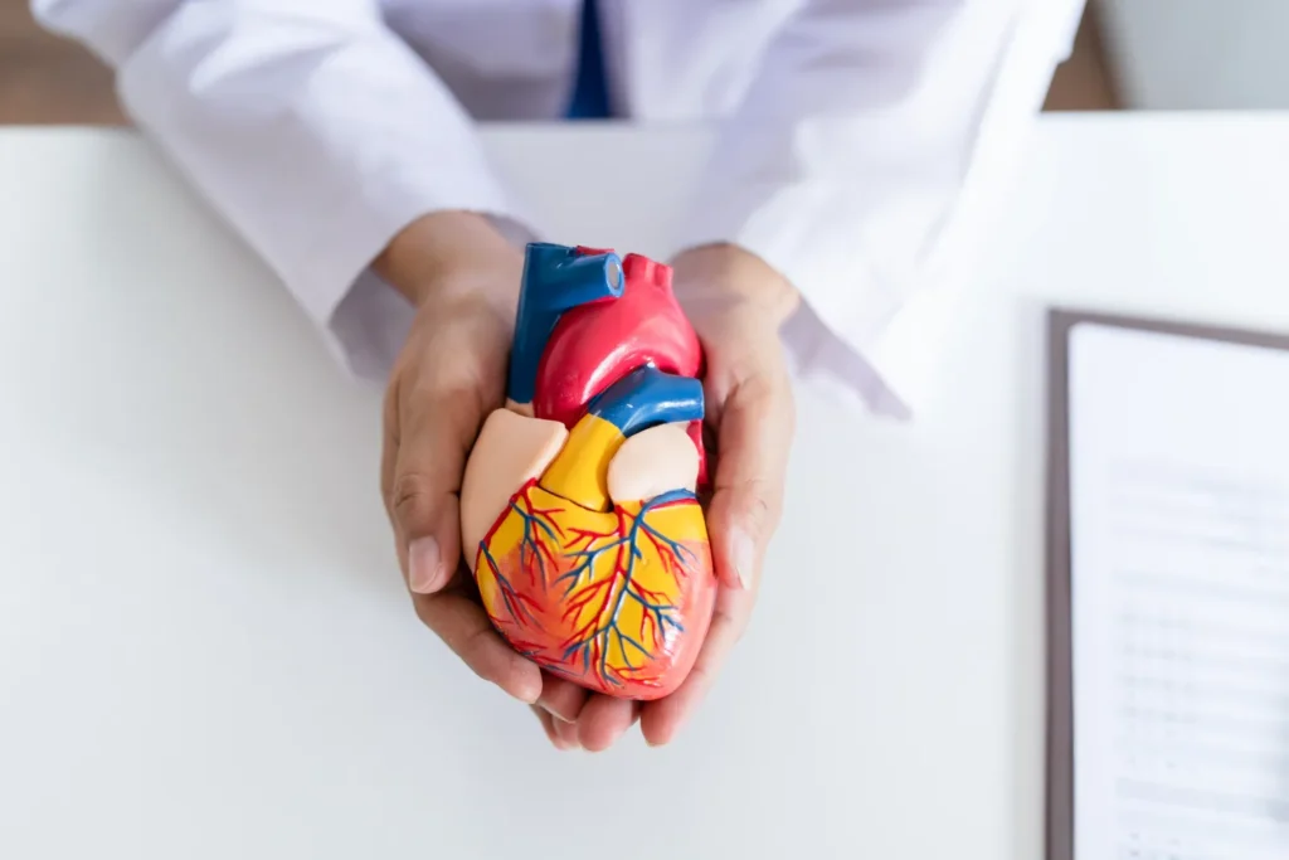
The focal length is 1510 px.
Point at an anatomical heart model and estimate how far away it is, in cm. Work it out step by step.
Pixel: (597, 479)
Opposite edges: (589, 251), (601, 691)
Apparent size = √((601 − 589)² + (691 − 251)²) = 440 px
Actual size ≈ 13.0 cm
Distance from the camera = focal length × actual size / apparent size = 1510 × 13.0 / 440 = 44.6 cm
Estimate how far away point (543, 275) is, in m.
0.453
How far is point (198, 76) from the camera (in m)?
0.593
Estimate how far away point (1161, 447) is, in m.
0.578
